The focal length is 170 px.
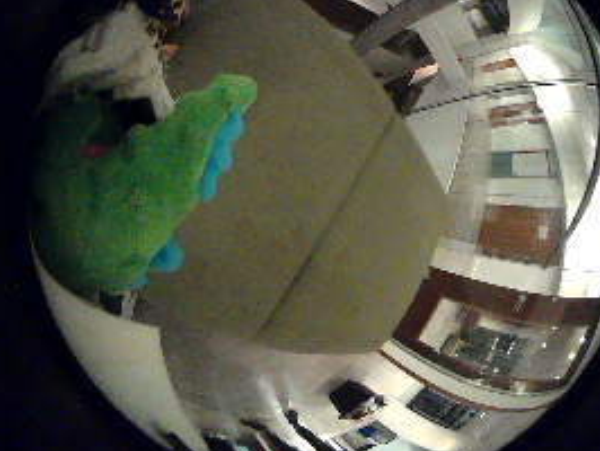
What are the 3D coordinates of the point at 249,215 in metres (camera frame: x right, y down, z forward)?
(-0.088, -0.016, 0.293)

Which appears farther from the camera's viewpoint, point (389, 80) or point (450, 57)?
point (389, 80)

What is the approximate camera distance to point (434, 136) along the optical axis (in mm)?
1991

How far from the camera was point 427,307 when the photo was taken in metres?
1.213

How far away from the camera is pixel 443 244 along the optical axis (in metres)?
1.521

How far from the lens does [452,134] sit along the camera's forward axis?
5.635 feet

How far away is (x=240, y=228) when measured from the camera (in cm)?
29.3

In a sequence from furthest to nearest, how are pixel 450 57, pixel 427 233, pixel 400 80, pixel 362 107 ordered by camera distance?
1. pixel 400 80
2. pixel 450 57
3. pixel 427 233
4. pixel 362 107

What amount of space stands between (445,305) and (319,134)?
2615mm

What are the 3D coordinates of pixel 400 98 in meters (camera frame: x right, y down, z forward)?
(2.786, -3.581, 3.369)

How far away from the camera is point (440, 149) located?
179.7 cm

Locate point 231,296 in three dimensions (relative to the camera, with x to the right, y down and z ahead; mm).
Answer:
(-132, 136, 311)

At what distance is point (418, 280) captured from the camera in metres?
0.589

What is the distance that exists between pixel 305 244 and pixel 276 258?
64 millimetres

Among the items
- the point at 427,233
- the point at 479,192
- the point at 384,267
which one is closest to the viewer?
the point at 384,267

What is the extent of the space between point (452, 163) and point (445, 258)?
1280mm

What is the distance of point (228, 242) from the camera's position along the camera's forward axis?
0.290 meters

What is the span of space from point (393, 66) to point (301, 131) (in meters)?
5.963

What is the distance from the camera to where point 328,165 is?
1.078 feet

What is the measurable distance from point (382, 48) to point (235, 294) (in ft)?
19.767

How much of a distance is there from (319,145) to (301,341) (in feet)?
1.539

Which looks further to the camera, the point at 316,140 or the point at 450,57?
the point at 450,57

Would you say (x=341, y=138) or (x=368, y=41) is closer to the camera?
(x=341, y=138)
